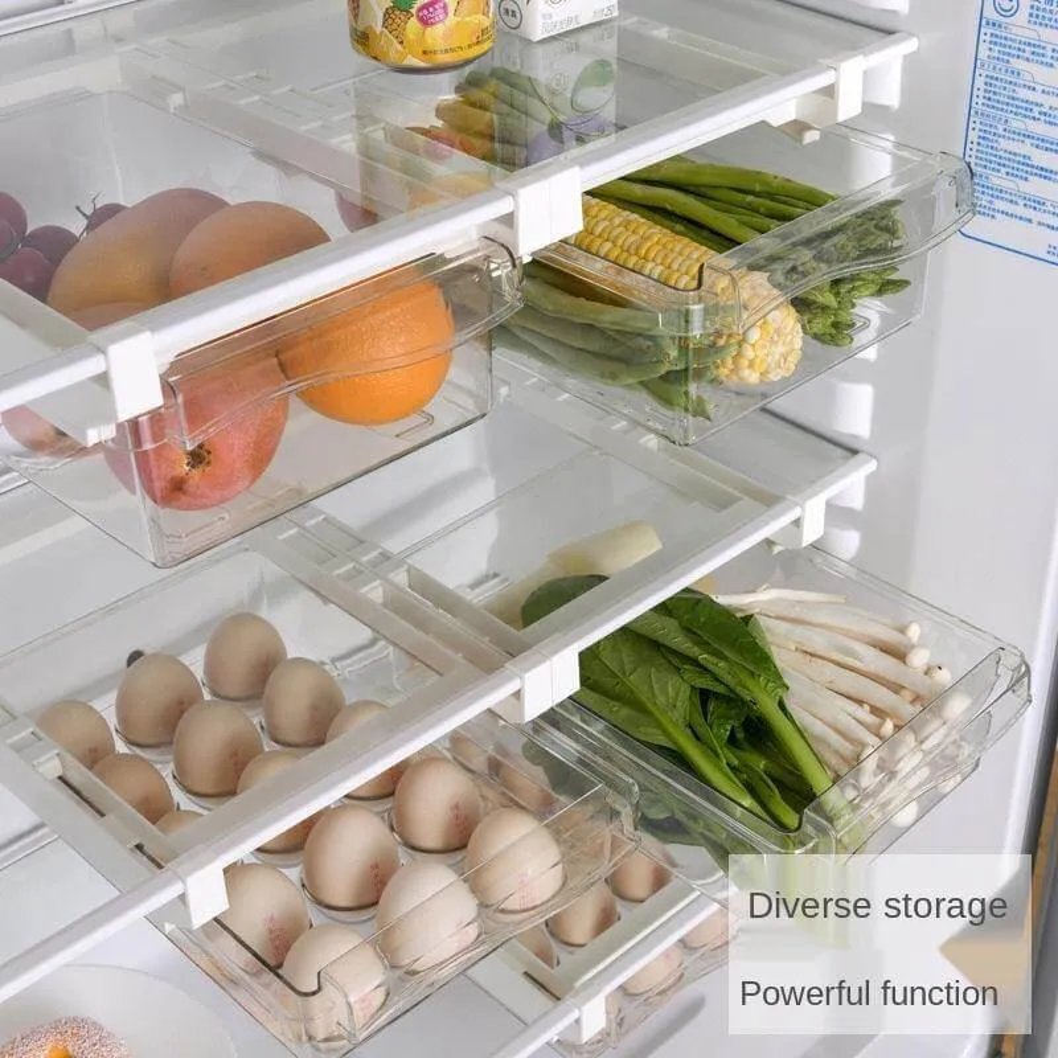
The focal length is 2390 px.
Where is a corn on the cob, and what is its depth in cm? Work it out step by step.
Pixel: (691, 274)
Endpoints: (585, 203), (799, 361)
Size in pixels = √((799 − 585)² + (361 − 203)²) = 266 px
Physical size ≈ 12.7 cm
Depth = focal length × physical size / size in pixels = 2390 × 12.7 / 266 = 114.1 cm
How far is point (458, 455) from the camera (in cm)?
143.2
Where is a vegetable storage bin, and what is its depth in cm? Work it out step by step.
Pixel: (877, 774)
Endpoints: (643, 794), (1028, 671)
Size in pixels = √((1028 − 643)² + (794 − 671)²) = 404 px
Physical size ≈ 21.1 cm
Depth = focal length × physical size / size in pixels = 2390 × 21.1 / 404 = 124.8 cm
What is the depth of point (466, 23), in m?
1.10
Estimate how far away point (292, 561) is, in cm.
127.1
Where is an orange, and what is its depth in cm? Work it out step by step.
Pixel: (374, 356)
Endpoints: (298, 394), (454, 325)
Size in pixels = √((454 − 298)² + (394 − 325)²) = 171 px
Physical size ≈ 7.2 cm
Depth = focal length × physical size / size in pixels = 2390 × 7.2 / 171 = 100.6 cm
